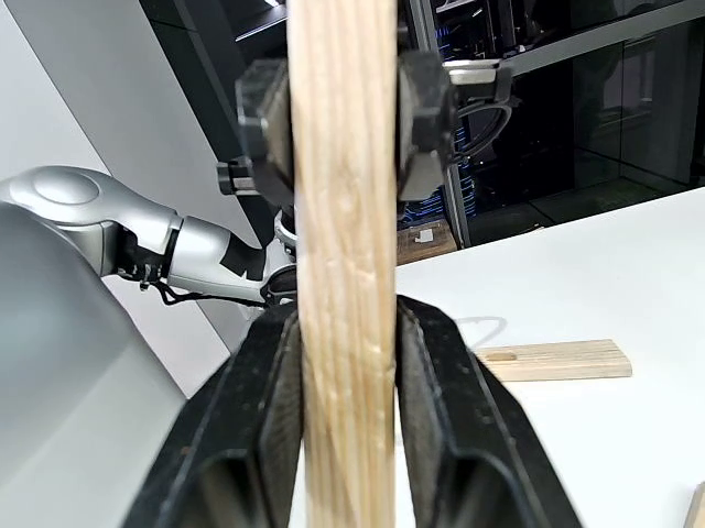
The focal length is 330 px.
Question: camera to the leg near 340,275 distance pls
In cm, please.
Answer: The leg near 340,275 sits about 7.5 centimeters away.

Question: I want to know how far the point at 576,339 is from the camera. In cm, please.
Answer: Roughly 37.7 centimeters from the viewpoint.

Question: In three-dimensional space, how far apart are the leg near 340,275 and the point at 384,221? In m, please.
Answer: They're about 0.016 meters apart.

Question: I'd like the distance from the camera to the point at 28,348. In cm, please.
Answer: Looks like 20.8 centimeters.

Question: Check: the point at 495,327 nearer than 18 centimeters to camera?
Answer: no

